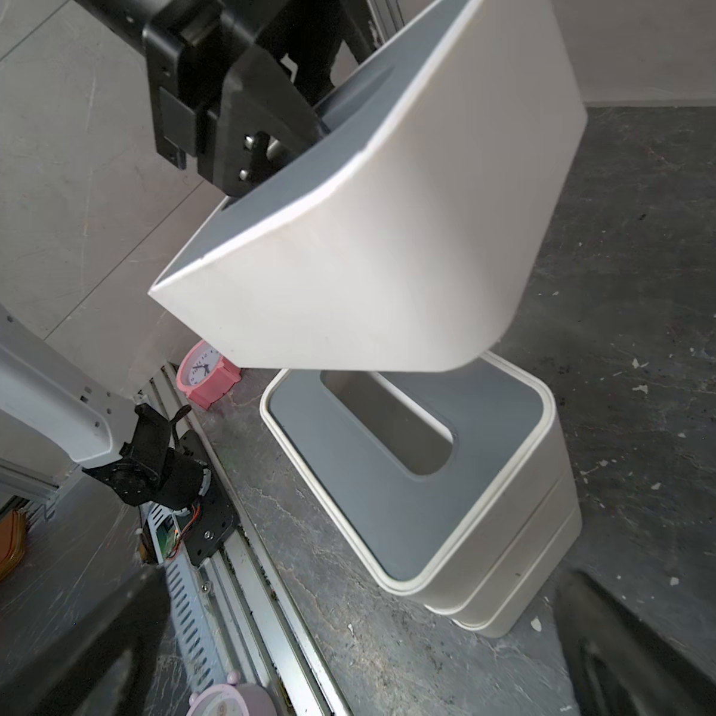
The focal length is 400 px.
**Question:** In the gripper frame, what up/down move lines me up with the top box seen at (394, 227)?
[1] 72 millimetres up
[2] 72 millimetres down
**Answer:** 1

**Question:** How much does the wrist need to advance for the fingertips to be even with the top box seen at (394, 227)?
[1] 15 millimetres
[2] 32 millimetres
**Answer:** 2

